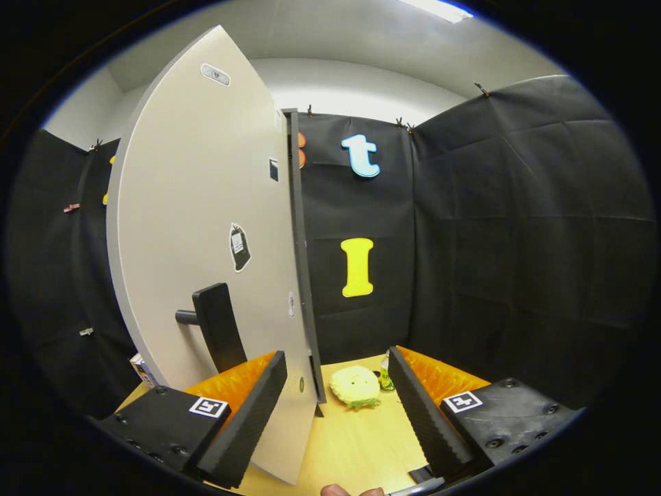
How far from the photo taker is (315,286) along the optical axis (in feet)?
3.144

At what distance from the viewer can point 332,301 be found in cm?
97.8

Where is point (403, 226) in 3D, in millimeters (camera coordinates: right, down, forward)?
(348, -118, 1041)

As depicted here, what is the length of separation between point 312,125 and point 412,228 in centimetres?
75.6

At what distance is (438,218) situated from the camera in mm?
942

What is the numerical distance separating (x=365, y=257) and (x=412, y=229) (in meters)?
0.288

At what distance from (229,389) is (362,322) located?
3.302 ft

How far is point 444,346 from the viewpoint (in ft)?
2.894

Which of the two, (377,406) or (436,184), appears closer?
(377,406)

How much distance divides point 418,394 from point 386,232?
98.9cm

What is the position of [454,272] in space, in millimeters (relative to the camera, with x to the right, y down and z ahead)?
(537, 117, 868)

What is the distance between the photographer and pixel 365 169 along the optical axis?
1.002 meters

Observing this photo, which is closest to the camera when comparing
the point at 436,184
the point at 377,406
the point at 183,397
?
the point at 183,397

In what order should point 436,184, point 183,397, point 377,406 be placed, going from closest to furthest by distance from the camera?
point 183,397 → point 377,406 → point 436,184

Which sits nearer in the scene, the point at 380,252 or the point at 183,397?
the point at 183,397

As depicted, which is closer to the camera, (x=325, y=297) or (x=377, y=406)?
(x=377, y=406)

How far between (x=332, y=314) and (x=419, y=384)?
3.066ft

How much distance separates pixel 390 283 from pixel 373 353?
1.424 feet

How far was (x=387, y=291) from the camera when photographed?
1033 mm

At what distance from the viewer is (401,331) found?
105.1 centimetres

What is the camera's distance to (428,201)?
987mm

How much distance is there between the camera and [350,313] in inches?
39.31

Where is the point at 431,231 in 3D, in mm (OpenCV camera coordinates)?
(473, -95, 985)
